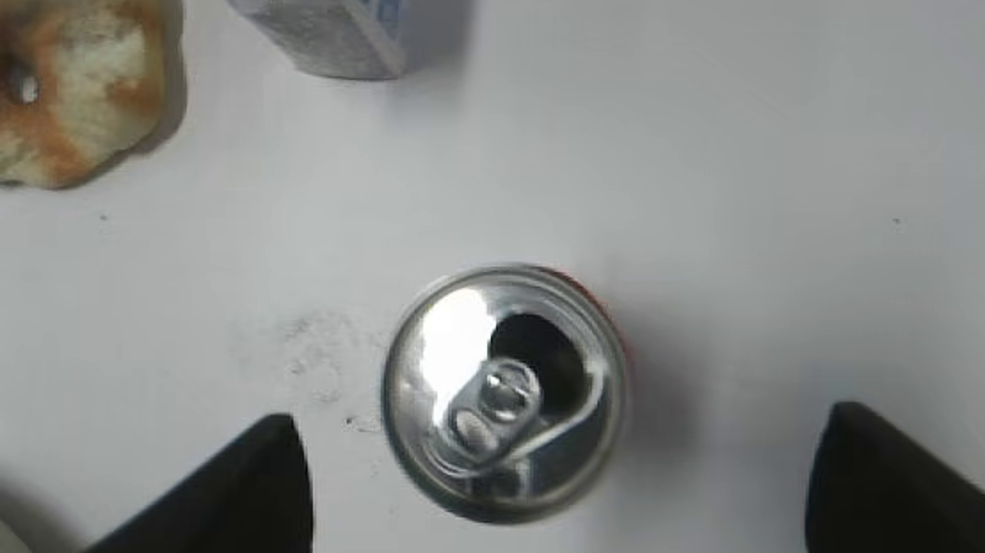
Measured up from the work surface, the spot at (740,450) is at 0.0 cm.
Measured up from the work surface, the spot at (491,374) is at 14.2 cm.
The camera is 31.7 cm above the work surface.
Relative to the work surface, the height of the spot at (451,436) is 14.1 cm.
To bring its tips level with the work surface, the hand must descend 19.5 cm.
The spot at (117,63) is 2.6 cm above the work surface.
